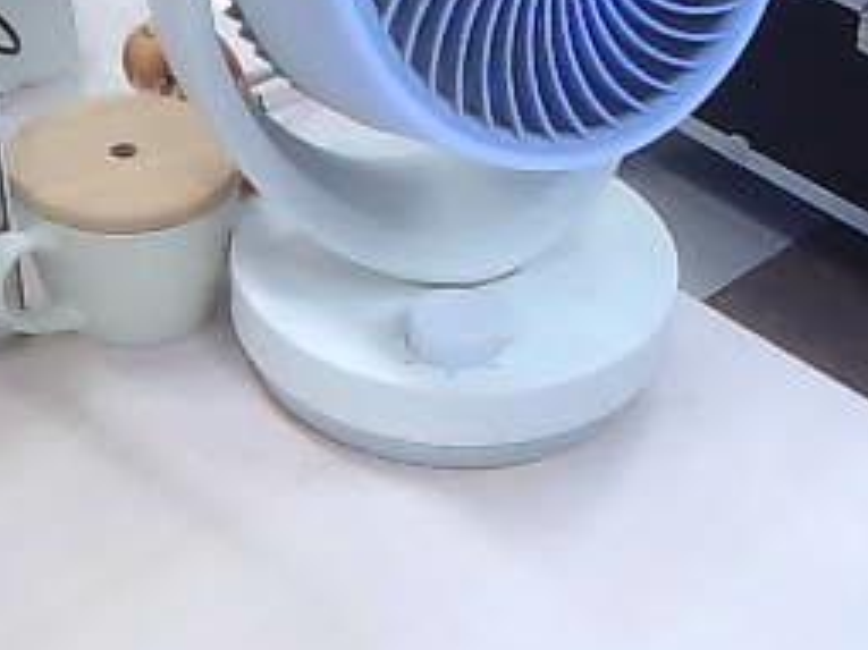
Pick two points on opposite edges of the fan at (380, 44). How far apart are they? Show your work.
Physical span ≈ 22.6 cm
Endpoints: (165, 44), (743, 44)
Apparent span = 743 - 165 = 578 px
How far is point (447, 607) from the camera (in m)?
0.612
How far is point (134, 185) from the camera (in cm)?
66.9
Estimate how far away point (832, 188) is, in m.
2.005
